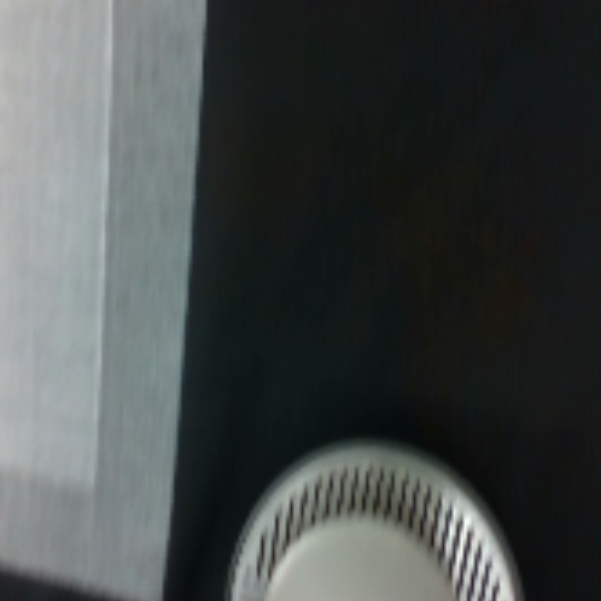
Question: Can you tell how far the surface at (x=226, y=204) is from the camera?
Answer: around 0.421 m

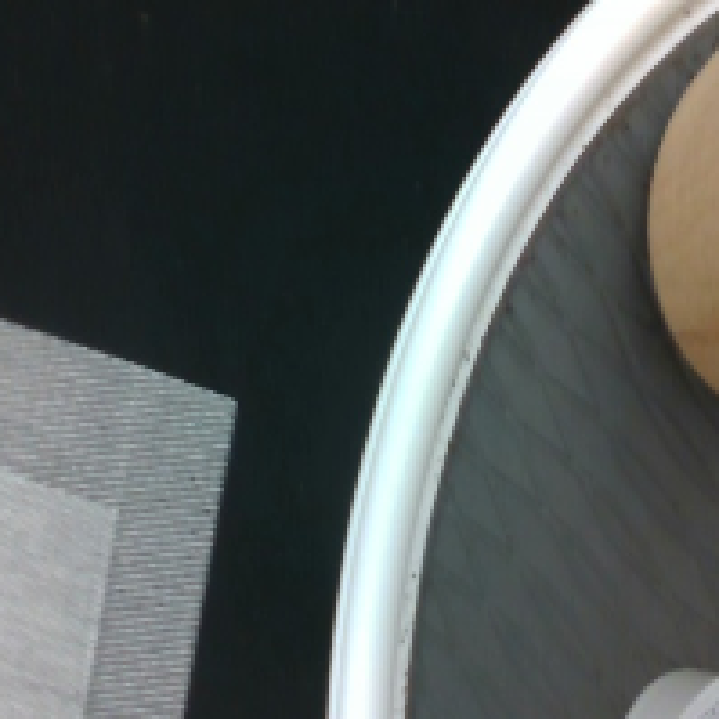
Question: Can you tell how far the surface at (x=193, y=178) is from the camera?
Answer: around 0.399 m

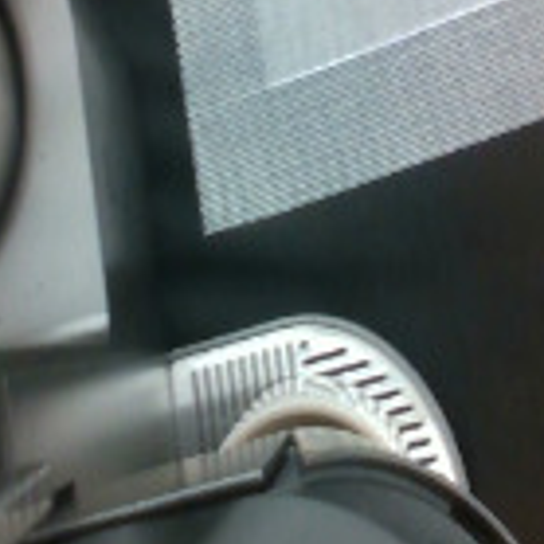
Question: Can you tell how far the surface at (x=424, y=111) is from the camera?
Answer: around 0.470 m

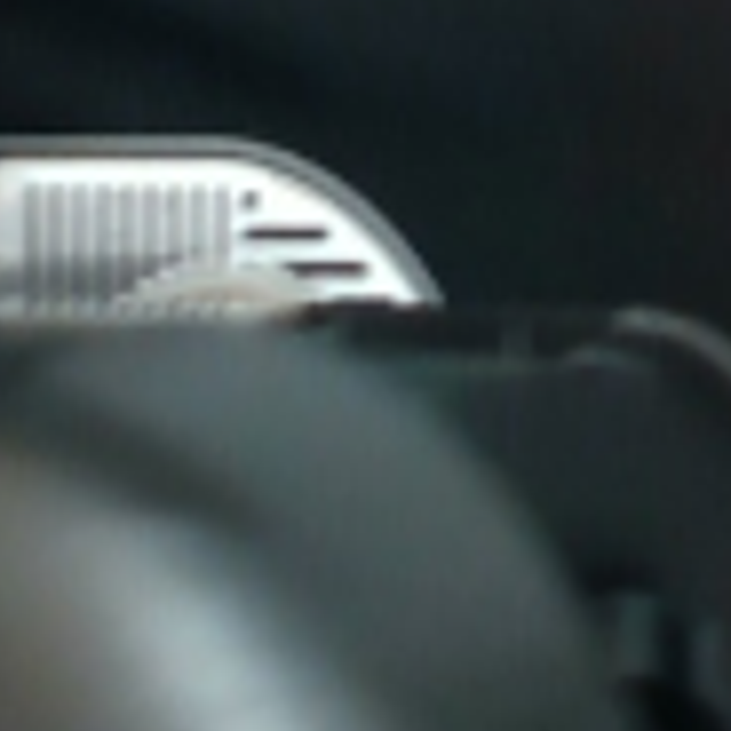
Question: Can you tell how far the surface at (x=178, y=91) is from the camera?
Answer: around 0.491 m

